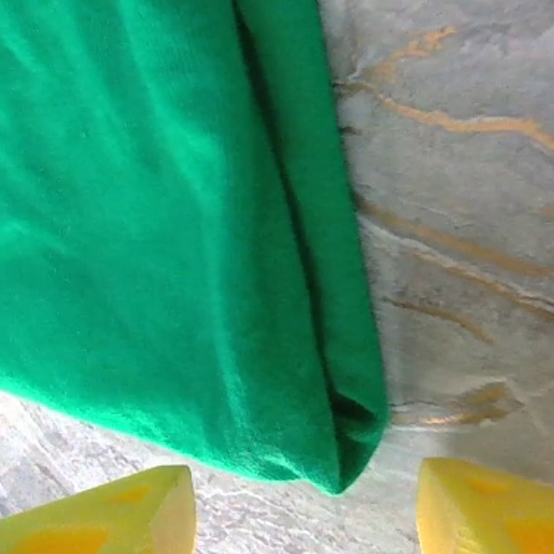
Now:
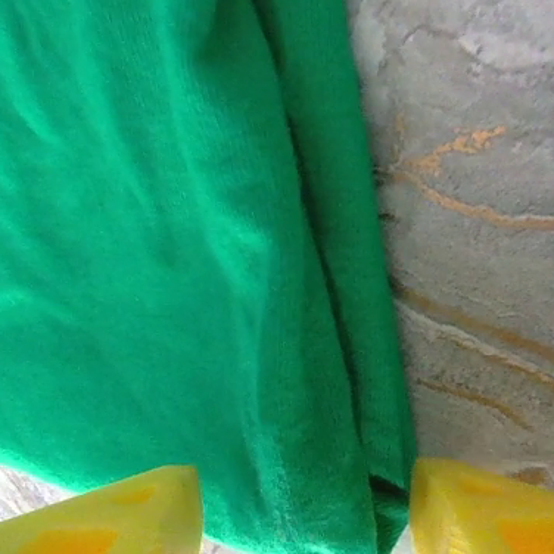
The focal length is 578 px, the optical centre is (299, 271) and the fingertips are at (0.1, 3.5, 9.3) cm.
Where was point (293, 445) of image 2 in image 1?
[247, 353]
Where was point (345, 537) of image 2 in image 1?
[302, 449]
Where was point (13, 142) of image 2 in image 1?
[3, 74]
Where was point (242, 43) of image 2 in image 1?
out of view
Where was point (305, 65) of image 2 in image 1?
out of view
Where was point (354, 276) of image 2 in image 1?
[313, 188]
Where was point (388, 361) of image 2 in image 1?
[349, 276]
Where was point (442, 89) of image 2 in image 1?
out of view
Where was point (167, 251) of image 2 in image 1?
[144, 174]
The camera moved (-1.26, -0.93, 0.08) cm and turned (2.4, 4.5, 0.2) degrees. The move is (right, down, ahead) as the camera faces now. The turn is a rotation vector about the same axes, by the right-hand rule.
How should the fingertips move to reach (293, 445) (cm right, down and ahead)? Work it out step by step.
Same point in image 1: (247, 353)
Lens distortion: small
Without the rotation = (247, 353) rotated by (-2.4, -4.5, -0.2) degrees = (201, 379)
Disparity in x = 201 − 293 = -92 px
Pixels from centre = 201 − 299 = -98 px
Depth = (focal length × move right − pixels from centre × move ahead) ÷ disparity = (578 × (-1.26) − (-98) × 0.08) ÷ (-92) = (-728.28 − (-7.84)) ÷ (-92) = -720.44 ÷ (-92) = 7.8 cm
Right of the camera = (x − centre x) × depth ÷ focal length = (293 − 299) × 7.8 ÷ 578 = -0.1 cm
Down from the camera = (y − centre y) × depth ÷ focal length = (445 − 271) × 7.8 ÷ 578 = 2.3 cm
Offset = (right, down, depth) − fingertips = (-0.1, 2.3, 7.8) − (0.1, 3.5, 9.3) = (-0.2, -1.2, -1.5) cm
Would the fingertips close on that exact spot? maybe
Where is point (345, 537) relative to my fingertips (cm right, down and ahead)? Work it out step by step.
Same point in image 1: (302, 449)
Lens distortion: small
Without the rotation = (302, 449) rotated by (-2.4, -4.5, -0.2) degrees = (257, 476)
Disparity in x = 257 − 345 = -88 px
Pixels from centre = 257 − 299 = -42 px
Depth = (focal length × move right − pixels from centre × move ahead) ÷ disparity = (578 × (-1.26) − (-42) × 0.08) ÷ (-88) = (-728.28 − (-3.36)) ÷ (-88) = -724.92 ÷ (-88) = 8.2 cm
Right of the camera = (x − centre x) × depth ÷ focal length = (345 − 299) × 8.2 ÷ 578 = 0.7 cm
Down from the camera = (y − centre y) × depth ÷ focal length = (537 − 271) × 8.2 ÷ 578 = 3.8 cm
Offset = (right, down, depth) − fingertips = (0.7, 3.8, 8.2) − (0.1, 3.5, 9.3) = (0.6, 0.3, -1.1) cm
Would the fingertips close on that exact spot? yes
